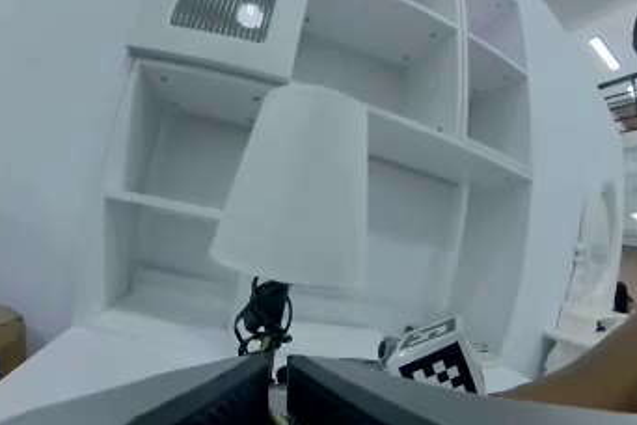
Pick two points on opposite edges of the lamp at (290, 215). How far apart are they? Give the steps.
True size ≈ 12.1 cm
Opposite edges: (223, 214), (364, 217)
Apparent size = √((364 − 223)² + (217 − 214)²) = 141 px
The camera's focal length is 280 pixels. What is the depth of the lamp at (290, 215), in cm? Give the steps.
Depth = focal length × true size / apparent size = 280 × 12.1 / 141 = 24.0 cm
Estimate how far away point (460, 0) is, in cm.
56.5
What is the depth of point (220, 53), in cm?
43.7
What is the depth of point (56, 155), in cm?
62.0
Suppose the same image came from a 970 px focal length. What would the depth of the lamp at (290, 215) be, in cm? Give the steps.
Depth = focal length × true size / apparent size = 970 × 12.1 / 141 = 83.2 cm
